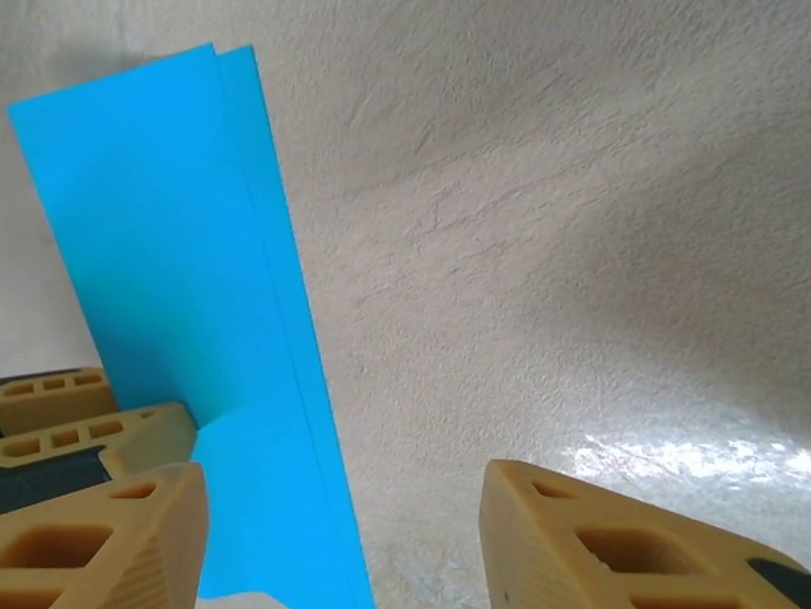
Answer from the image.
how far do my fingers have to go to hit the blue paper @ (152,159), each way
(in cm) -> left by 5.4cm, up by 2.6cm, forward by 9.2cm
